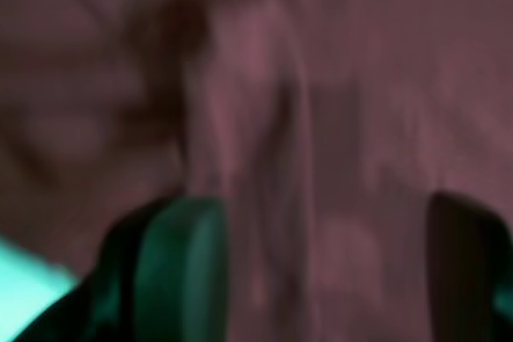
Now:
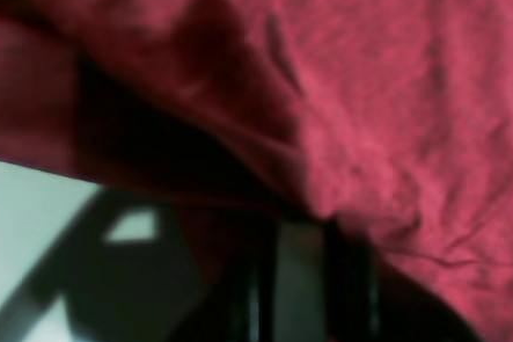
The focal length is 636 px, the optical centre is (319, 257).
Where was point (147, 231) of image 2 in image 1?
out of view
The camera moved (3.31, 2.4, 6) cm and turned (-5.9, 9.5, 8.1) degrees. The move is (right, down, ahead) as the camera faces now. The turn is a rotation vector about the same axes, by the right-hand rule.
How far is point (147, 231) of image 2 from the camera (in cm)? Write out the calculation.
In image 1: out of view, so can't triangulate
Depth ≈ 15.7 cm
